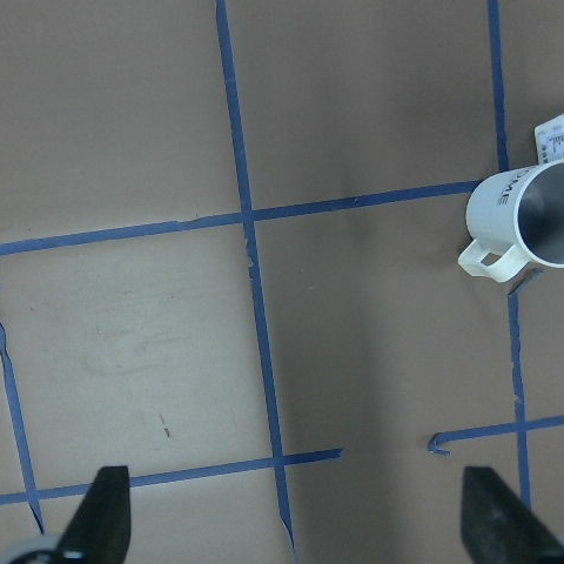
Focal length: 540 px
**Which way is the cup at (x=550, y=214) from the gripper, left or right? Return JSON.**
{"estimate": "right"}

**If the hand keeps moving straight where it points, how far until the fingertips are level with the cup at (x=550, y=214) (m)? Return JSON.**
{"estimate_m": 0.346}

